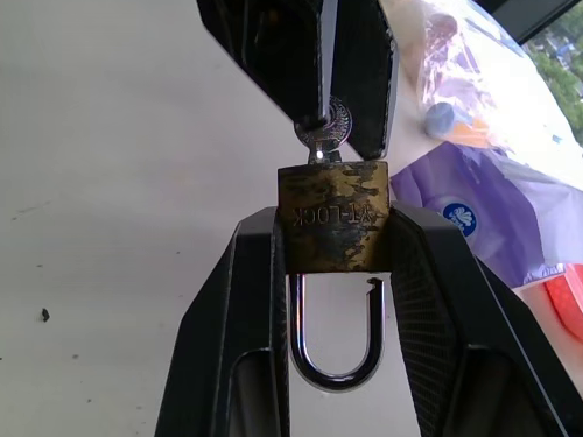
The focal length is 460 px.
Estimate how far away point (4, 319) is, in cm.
16.2
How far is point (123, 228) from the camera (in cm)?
20.8
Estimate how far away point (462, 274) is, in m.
0.07
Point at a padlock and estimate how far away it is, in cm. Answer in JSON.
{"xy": [334, 204], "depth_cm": 9.4}
